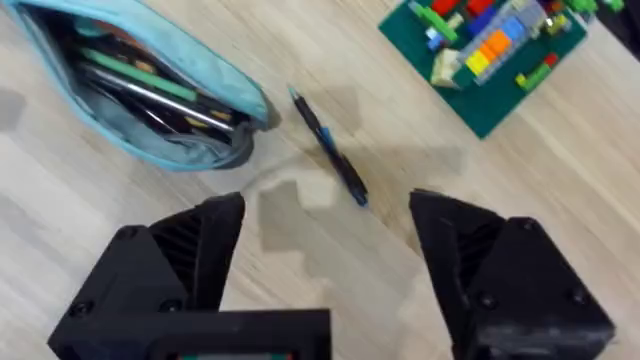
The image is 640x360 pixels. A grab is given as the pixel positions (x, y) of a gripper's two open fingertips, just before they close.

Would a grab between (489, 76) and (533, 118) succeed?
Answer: No

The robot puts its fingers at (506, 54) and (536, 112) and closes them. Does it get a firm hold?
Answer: Yes

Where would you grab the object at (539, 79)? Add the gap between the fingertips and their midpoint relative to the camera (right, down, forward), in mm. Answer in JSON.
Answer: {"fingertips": [[527, 63], [545, 85]], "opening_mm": 31, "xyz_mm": [222, -105, 384]}

